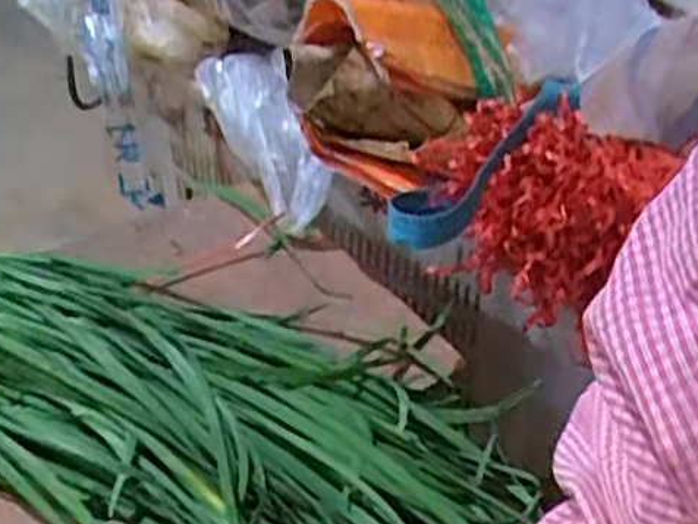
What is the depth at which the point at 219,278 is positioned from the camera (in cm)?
80.3

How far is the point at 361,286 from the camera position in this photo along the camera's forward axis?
81.0 centimetres

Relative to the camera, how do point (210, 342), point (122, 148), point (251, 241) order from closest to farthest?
1. point (210, 342)
2. point (251, 241)
3. point (122, 148)

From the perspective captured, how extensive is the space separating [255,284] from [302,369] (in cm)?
14.3

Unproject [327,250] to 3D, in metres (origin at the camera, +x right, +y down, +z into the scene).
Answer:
(-0.018, -0.010, 0.847)

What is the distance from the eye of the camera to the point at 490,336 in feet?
2.919

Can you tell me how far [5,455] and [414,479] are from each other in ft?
0.862

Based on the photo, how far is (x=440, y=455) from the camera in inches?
26.04

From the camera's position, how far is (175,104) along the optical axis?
0.971 metres

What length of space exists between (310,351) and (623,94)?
0.327m

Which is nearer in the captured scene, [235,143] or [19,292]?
[19,292]

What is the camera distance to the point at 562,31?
0.759 m

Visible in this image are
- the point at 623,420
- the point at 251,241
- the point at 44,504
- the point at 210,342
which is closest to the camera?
the point at 623,420

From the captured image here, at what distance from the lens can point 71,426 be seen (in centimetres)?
64.0

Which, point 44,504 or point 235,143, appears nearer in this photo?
point 44,504

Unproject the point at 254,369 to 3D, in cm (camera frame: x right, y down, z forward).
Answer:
(-6.5, 7.3, 67.0)

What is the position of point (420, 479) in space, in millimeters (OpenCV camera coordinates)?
(47, 143, 642)

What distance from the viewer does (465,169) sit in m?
0.676

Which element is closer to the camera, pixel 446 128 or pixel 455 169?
pixel 455 169

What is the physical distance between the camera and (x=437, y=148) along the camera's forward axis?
718mm

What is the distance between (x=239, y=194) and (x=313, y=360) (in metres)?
0.247

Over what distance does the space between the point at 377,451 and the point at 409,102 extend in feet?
0.848

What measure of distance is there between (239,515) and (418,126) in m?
0.316
